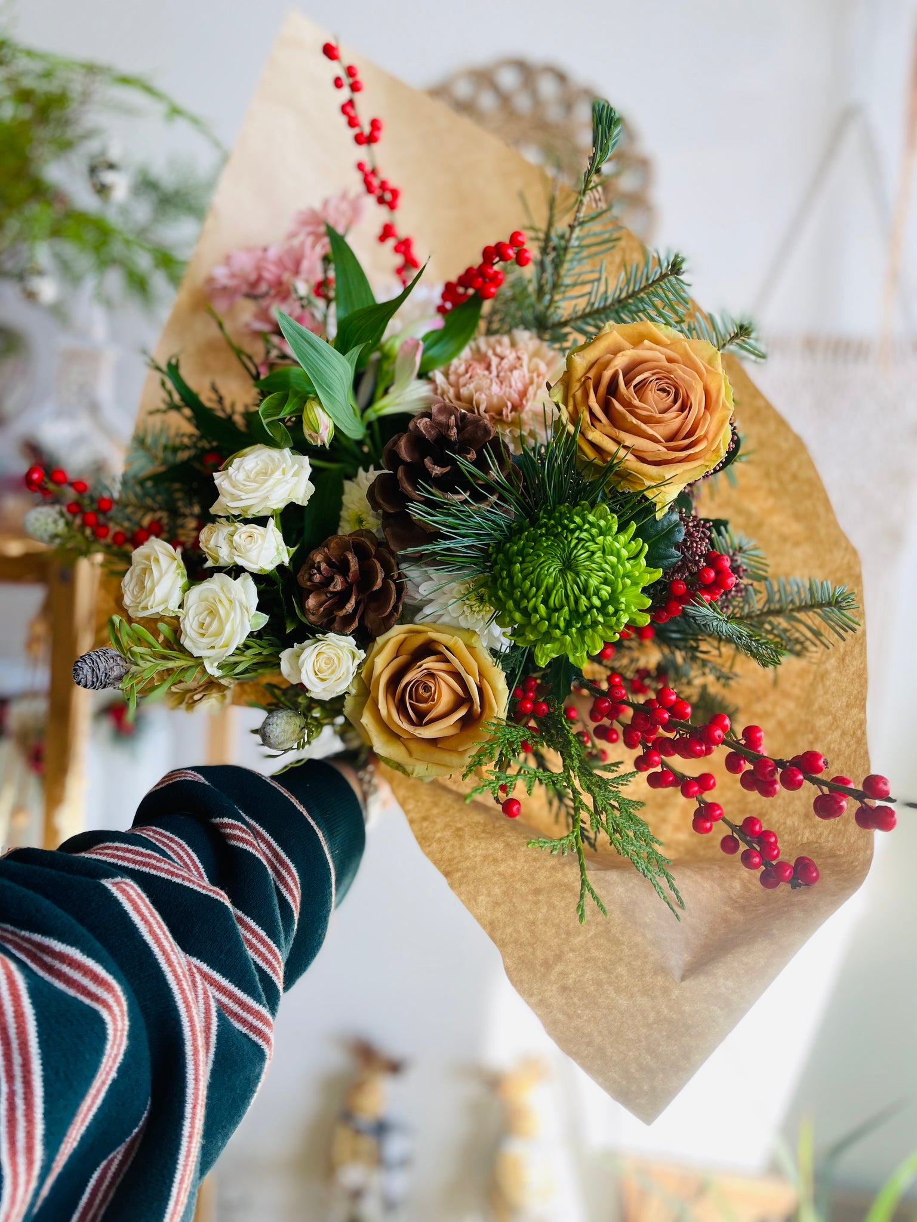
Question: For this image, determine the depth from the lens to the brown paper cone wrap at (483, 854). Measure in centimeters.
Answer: 46.7

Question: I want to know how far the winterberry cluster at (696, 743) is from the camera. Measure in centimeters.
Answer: 43.7

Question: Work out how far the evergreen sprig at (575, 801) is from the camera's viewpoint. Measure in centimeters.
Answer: 43.6

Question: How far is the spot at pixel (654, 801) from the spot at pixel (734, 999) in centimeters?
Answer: 11.2

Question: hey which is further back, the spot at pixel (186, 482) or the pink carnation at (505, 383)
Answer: spot at pixel (186, 482)

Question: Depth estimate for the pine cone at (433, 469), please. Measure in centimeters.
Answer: 43.8

